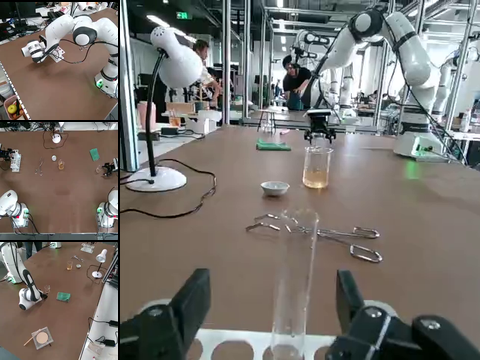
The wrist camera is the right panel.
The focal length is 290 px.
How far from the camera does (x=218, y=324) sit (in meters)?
0.30

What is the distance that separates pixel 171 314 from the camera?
3.90 inches

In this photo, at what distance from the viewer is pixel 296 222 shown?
153mm

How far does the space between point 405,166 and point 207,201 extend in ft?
2.53

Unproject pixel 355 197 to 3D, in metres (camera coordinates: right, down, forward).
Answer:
(0.135, 0.044, 0.721)

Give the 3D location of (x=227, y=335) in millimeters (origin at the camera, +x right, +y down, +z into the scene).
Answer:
(-43, 93, 170)

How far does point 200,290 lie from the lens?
0.420 feet

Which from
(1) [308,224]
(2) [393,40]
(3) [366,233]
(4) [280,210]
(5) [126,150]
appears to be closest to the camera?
(1) [308,224]

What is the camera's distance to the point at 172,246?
1.431ft

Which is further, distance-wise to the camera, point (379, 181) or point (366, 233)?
point (379, 181)

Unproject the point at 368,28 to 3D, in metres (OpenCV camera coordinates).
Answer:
(0.278, -0.614, 1.193)

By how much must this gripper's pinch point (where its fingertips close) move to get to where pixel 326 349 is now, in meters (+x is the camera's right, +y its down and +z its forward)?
(0.029, 0.045, 0.012)

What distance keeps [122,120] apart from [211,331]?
2.413 feet

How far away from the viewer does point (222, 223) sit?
0.53 metres

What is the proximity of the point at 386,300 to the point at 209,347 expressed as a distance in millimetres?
256

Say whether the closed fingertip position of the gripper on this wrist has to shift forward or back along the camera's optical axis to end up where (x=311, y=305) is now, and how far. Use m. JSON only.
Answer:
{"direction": "forward", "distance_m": 0.182}

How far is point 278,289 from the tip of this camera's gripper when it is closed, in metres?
0.01

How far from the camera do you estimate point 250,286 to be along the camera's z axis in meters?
0.36

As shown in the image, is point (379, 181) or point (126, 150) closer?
point (126, 150)

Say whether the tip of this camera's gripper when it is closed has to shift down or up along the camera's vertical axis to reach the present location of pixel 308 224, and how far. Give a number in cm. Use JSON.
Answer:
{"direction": "up", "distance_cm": 3.0}

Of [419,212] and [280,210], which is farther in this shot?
[419,212]

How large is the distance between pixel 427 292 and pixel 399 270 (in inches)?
2.00

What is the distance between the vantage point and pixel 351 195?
738mm

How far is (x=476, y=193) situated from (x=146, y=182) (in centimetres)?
87.7

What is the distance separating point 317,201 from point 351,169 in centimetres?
35.4

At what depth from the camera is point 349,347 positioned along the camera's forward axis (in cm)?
7.7

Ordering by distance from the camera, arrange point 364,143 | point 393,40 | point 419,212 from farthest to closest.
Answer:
point 364,143 → point 393,40 → point 419,212
